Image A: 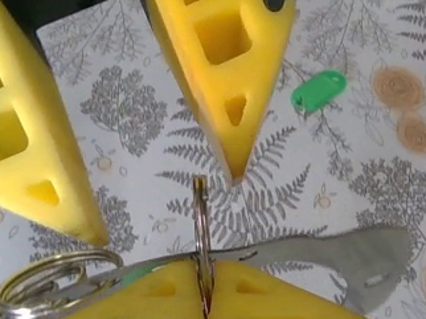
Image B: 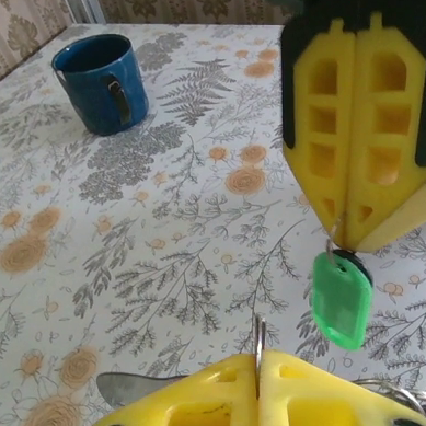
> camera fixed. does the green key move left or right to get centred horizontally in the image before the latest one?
Left.
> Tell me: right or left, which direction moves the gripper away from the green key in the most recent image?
Left.
